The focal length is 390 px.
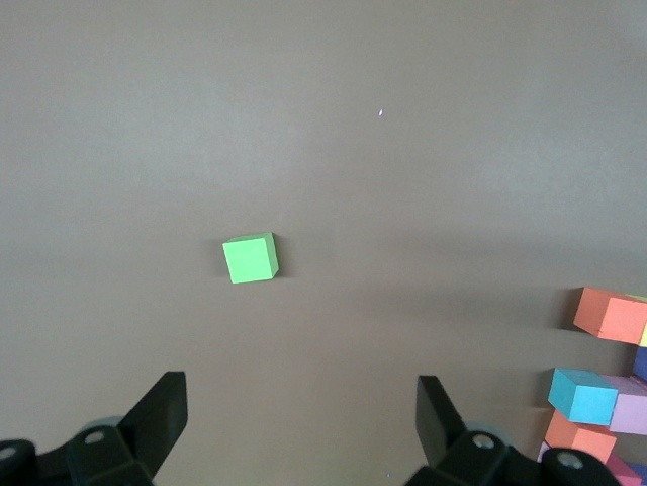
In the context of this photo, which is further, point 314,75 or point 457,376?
point 457,376

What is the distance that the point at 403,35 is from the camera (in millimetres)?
557

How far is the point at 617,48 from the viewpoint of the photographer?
554mm

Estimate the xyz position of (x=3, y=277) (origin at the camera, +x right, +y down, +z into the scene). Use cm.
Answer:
(-52.1, 4.9, 62.6)

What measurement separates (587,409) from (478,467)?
0.626 metres

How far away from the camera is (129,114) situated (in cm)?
58.2

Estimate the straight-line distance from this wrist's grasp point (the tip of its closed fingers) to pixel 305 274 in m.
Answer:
0.451

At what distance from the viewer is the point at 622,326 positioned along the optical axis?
556 mm

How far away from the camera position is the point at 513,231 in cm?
59.7

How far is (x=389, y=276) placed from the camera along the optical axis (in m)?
0.612

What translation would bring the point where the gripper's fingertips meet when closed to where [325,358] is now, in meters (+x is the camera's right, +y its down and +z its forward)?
(0.008, 0.118, 0.471)

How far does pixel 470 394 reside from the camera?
0.639 m

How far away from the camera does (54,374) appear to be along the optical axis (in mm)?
649

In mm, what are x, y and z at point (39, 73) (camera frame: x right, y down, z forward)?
(-425, -257, 576)

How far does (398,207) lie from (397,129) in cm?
11.5

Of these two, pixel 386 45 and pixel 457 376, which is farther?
pixel 457 376

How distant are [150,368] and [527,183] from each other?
2.182 feet

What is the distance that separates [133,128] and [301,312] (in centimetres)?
37.9

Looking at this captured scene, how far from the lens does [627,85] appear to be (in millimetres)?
561

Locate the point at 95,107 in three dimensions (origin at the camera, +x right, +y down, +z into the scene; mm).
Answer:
(-346, -209, 582)

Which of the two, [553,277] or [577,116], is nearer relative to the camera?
[577,116]

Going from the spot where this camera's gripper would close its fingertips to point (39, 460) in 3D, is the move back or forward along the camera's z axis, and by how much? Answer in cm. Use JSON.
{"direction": "back", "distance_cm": 6.1}

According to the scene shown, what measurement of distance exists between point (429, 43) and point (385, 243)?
296mm

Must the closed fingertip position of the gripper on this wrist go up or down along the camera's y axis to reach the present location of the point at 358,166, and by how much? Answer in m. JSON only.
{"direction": "up", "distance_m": 0.183}

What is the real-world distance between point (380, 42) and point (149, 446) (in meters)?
0.579
